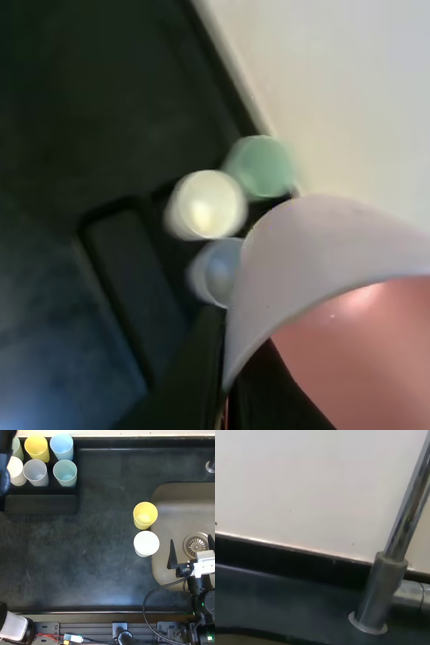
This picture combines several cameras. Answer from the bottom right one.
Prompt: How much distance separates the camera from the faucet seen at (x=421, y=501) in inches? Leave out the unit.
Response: 15.5

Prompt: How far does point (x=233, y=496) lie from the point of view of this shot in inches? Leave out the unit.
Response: 18.6

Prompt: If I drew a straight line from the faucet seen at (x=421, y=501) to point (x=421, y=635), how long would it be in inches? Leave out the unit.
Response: 6.7

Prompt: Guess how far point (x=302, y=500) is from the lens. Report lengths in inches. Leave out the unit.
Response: 19.2

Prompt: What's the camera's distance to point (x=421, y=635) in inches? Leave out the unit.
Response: 17.8

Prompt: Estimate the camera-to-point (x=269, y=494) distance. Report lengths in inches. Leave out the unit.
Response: 18.9

